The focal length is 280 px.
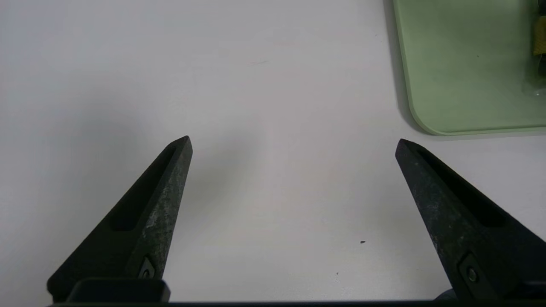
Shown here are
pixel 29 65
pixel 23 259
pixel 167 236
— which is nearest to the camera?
pixel 167 236

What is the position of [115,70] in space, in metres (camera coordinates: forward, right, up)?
(0.284, -0.163, 0.088)

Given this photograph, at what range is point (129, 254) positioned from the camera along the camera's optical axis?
6.5cm

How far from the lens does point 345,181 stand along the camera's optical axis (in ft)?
0.89

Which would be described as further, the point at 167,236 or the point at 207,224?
the point at 207,224

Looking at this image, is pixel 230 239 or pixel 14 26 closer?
pixel 230 239

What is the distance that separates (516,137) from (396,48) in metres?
0.15

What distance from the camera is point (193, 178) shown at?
0.877ft

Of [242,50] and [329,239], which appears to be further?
[242,50]

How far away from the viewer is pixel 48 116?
0.899 ft

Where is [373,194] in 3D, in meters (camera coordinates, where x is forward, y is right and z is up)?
(0.269, 0.099, -0.039)

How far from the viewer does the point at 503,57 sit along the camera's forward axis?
0.29m

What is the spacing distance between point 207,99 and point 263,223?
0.446 ft

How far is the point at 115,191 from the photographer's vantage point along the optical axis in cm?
26.3

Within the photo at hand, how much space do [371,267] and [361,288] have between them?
0.02 m

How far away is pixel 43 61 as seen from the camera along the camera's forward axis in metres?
0.28

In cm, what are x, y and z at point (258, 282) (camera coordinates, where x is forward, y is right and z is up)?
(25.2, -1.3, -11.7)

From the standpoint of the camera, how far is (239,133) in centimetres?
27.6

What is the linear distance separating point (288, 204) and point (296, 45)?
0.17m

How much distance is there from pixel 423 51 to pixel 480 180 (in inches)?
5.74

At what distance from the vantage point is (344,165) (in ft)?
0.90

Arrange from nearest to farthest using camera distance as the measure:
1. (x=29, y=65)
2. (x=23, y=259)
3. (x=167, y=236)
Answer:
(x=167, y=236) < (x=23, y=259) < (x=29, y=65)

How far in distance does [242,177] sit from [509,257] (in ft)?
0.73
